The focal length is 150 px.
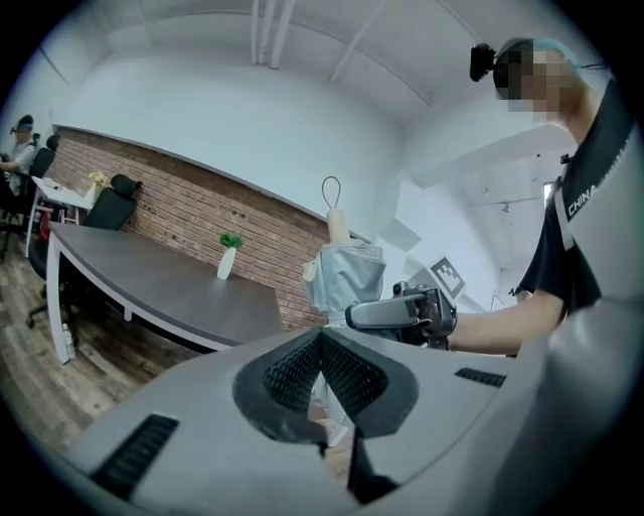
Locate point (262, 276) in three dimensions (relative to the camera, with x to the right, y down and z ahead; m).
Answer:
(-0.482, 0.167, 1.164)

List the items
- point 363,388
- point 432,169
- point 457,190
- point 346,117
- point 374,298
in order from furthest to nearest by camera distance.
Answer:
point 457,190
point 346,117
point 432,169
point 374,298
point 363,388

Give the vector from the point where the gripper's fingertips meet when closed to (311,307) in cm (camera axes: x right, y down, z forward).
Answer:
(-10.5, 41.3, 120.6)

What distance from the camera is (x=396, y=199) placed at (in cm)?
120.1

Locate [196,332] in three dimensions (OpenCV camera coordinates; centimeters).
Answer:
(-35.0, 21.3, 32.7)

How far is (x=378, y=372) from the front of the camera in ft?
0.19

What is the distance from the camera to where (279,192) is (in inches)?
41.95

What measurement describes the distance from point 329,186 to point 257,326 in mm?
1131

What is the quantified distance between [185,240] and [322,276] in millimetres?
1325

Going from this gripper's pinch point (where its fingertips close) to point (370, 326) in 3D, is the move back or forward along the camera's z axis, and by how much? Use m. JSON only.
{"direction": "forward", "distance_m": 0.023}

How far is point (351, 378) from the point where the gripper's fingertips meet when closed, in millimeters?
42

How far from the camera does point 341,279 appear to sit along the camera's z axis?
6.24 inches

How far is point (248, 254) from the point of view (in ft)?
3.69

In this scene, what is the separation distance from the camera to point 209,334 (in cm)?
34.0

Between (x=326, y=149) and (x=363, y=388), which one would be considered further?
(x=326, y=149)

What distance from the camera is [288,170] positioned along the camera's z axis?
3.569ft

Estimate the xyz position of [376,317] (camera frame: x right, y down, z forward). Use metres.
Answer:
(0.052, 0.060, 0.135)

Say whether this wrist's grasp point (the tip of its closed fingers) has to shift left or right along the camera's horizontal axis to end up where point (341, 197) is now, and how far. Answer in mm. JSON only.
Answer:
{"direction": "right", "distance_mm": 157}

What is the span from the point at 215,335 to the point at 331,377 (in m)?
0.42

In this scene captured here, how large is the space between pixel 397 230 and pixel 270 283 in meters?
1.18

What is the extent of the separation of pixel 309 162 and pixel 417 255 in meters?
1.39

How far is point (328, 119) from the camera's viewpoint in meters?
1.20

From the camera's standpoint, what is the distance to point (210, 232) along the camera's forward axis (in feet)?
3.34

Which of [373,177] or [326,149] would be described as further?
[373,177]

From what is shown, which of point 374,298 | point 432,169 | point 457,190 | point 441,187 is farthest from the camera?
point 457,190

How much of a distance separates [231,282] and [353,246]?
0.95 meters

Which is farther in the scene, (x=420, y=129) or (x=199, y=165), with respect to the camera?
(x=420, y=129)
